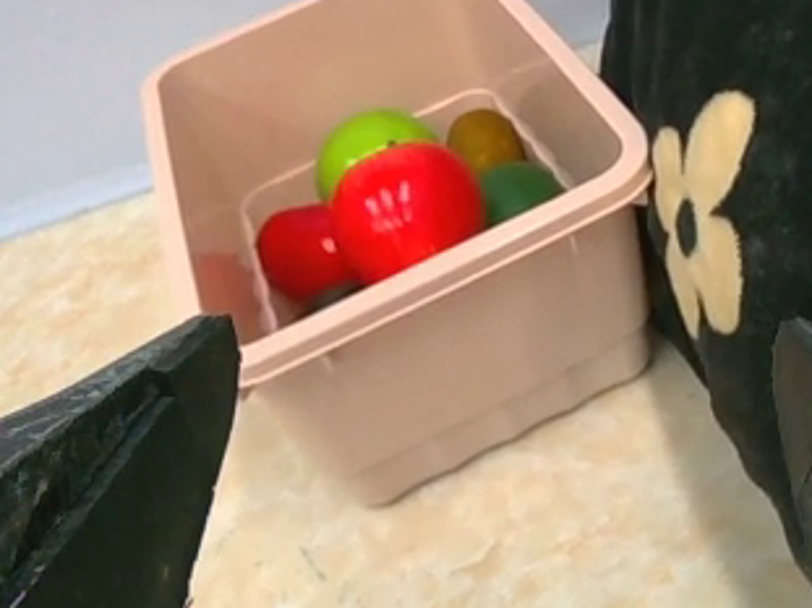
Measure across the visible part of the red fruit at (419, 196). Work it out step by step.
True size ≈ 7.5 cm
Opposite edges: (338, 237), (471, 170)
Size in the image = √((471 - 338)² + (237 - 170)²) = 149 px
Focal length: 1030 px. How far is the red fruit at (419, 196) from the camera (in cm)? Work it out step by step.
Depth = focal length × true size / size in the image = 1030 × 7.5 / 149 = 51.8 cm
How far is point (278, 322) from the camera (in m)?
0.560
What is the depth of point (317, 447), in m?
0.450
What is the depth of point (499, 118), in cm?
63.6
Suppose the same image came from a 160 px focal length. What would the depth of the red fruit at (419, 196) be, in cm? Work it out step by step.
Depth = focal length × true size / size in the image = 160 × 7.5 / 149 = 8.1 cm
